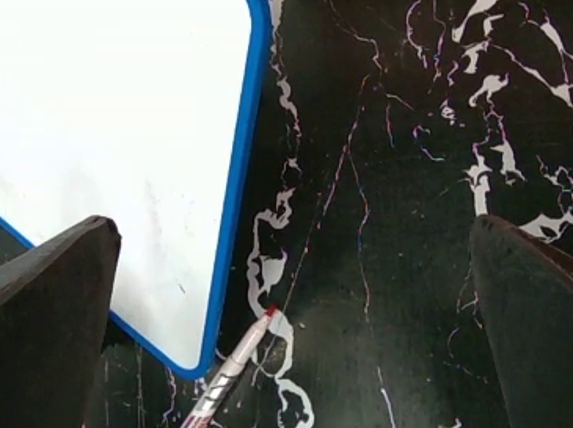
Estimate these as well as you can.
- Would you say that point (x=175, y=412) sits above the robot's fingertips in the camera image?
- No.
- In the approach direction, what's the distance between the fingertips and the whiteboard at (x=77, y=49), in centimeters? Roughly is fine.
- 13 centimeters forward.
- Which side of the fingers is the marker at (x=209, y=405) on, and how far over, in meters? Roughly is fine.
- Should be 0.05 meters left.
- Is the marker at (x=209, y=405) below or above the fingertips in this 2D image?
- In the 2D image, the marker at (x=209, y=405) is below the fingertips.
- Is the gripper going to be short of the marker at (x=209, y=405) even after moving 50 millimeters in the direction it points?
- no
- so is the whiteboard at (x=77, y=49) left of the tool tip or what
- yes
